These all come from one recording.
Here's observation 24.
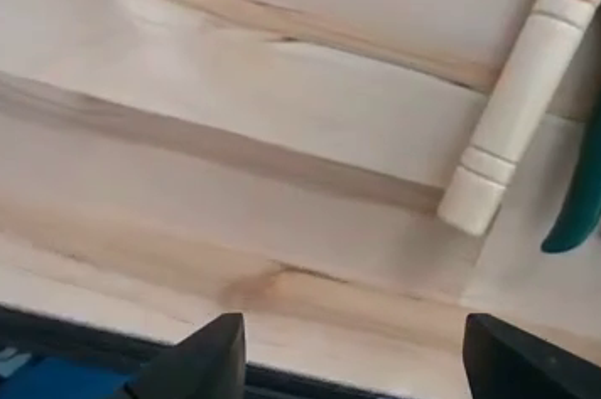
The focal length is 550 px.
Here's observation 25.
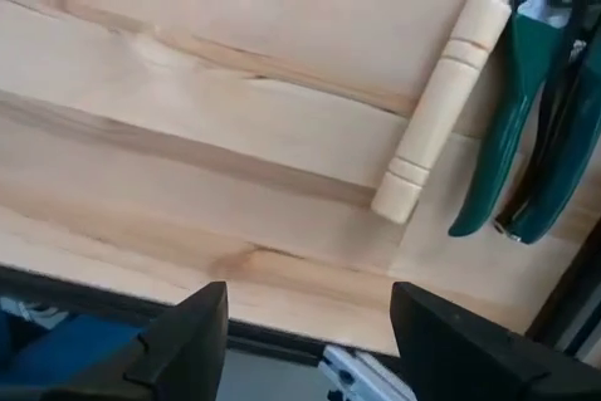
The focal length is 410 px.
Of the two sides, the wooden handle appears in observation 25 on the right.
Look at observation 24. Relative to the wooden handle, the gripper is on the left.
